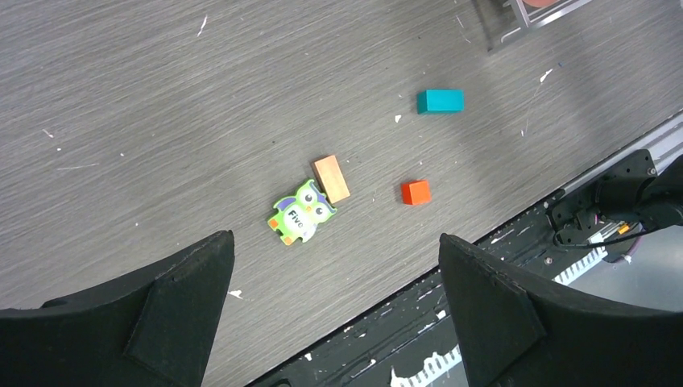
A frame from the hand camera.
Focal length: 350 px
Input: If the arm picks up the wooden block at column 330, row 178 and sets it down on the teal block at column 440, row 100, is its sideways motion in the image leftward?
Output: no
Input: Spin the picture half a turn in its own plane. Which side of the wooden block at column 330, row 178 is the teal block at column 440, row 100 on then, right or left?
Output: left
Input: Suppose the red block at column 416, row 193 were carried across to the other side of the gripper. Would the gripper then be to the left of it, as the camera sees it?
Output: no
